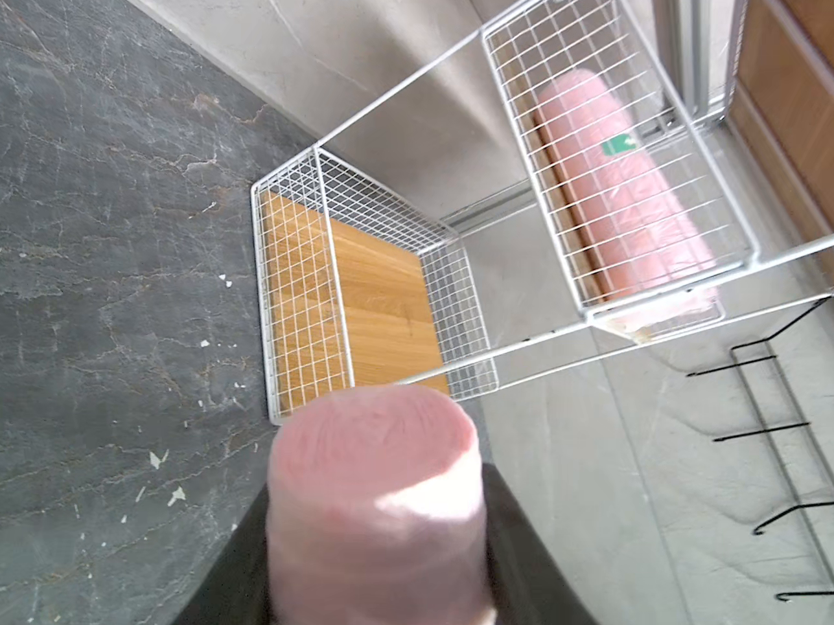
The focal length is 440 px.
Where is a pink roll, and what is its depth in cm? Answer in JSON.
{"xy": [375, 522], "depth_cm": 6.4}
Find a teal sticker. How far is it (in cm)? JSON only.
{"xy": [617, 144], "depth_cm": 24.8}
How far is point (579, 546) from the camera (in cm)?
60.7
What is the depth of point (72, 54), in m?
0.30
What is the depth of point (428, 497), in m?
0.07
